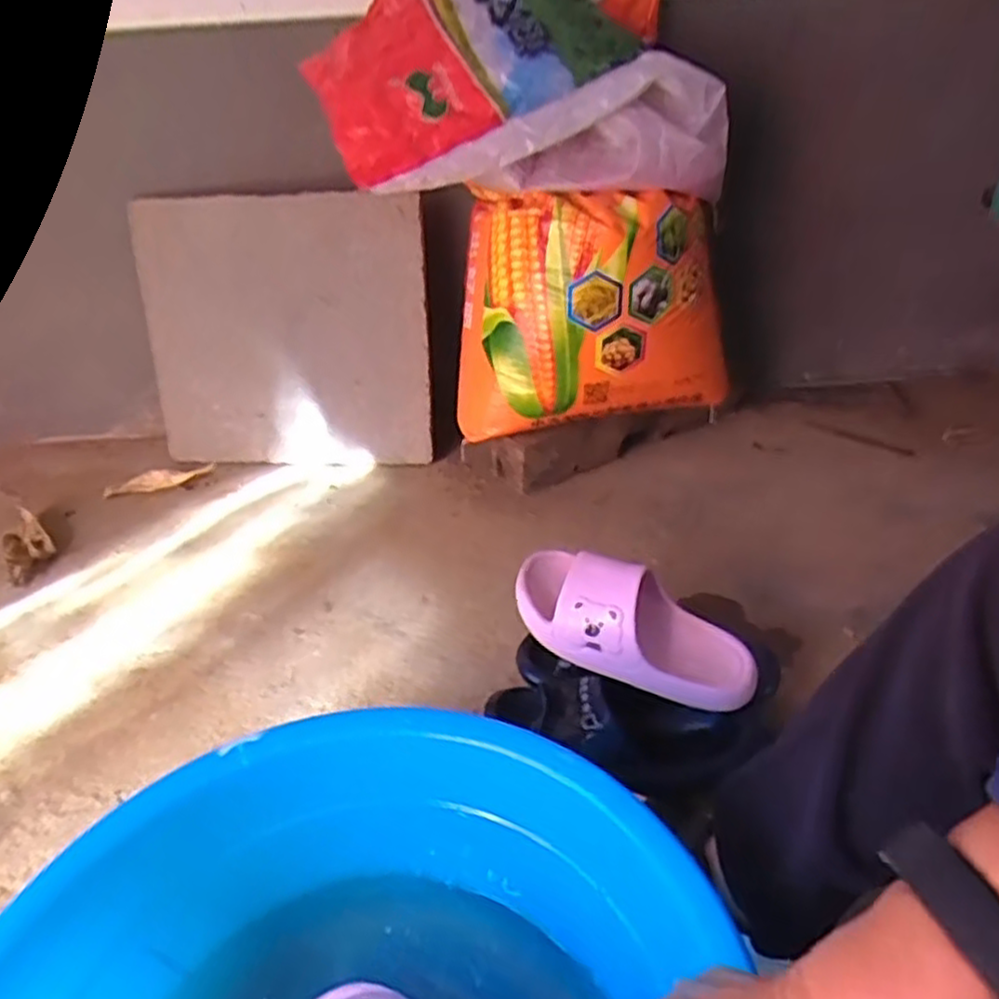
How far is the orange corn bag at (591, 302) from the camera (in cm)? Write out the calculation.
Edges: (462, 323), (720, 323)
True size across the view ≈ 37.3 cm
Size in the image = 720 - 462 = 258 px
Focal length ≈ 750 px
Depth = focal length * true size / size in the image = 750 * 37.3 / 258 = 108.4 cm
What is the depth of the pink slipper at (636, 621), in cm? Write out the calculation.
Edges: (514, 584), (757, 672)
True size across the view ≈ 25.5 cm
Size in the image = sqrt((757 - 514)^2 + (672 - 584)^2) = 258 px
Depth = focal length * true size / size in the image = 750 * 25.5 / 258 = 74.1 cm
